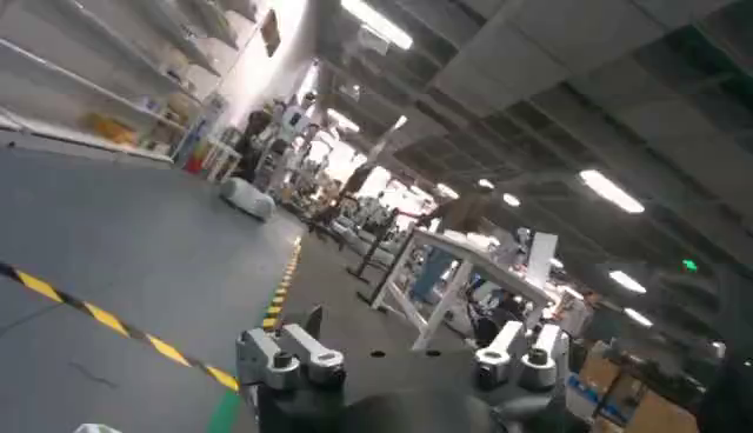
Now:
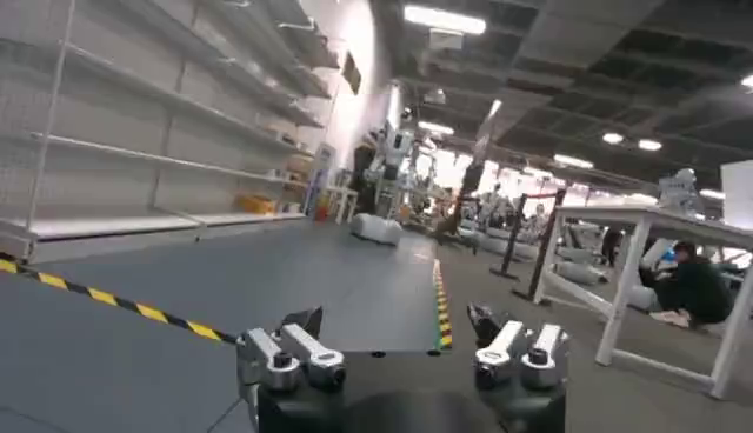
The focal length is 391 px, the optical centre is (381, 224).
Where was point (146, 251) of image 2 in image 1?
out of view
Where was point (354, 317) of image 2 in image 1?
[178, 279]
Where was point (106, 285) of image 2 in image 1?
out of view
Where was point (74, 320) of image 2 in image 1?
out of view
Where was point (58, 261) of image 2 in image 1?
out of view
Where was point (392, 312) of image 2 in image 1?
[223, 284]
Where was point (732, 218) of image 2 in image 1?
[529, 274]
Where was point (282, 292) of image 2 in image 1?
[103, 233]
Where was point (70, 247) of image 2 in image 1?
out of view
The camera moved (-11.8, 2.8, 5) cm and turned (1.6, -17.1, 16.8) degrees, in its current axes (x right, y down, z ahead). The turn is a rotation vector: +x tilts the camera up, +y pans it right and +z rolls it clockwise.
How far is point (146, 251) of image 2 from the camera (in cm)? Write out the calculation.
Same point in image 1: out of view, so can't triangulate
Estimated depth ~ 188.6 cm
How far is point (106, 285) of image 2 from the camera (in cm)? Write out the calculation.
Same point in image 1: out of view, so can't triangulate
Estimated depth ~ 132.2 cm
